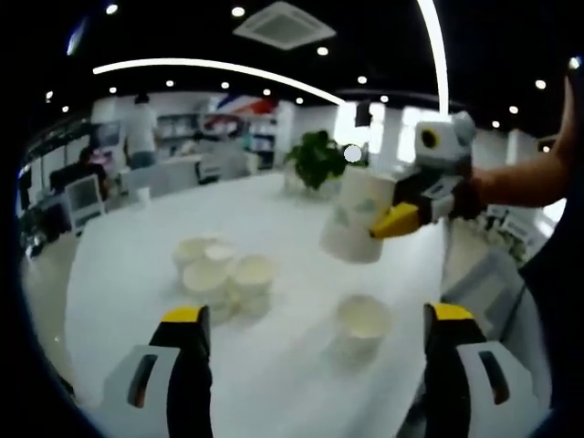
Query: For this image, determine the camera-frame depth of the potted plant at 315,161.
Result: 78.0 cm.
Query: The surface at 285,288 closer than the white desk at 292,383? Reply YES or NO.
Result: NO.
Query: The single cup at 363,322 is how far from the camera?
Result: 20.4 cm.
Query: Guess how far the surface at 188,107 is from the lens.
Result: 342.1 cm.
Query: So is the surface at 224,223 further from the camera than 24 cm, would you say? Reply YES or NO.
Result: YES.
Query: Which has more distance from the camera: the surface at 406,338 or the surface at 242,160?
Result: The surface at 242,160.
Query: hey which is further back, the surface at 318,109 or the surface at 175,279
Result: The surface at 318,109.
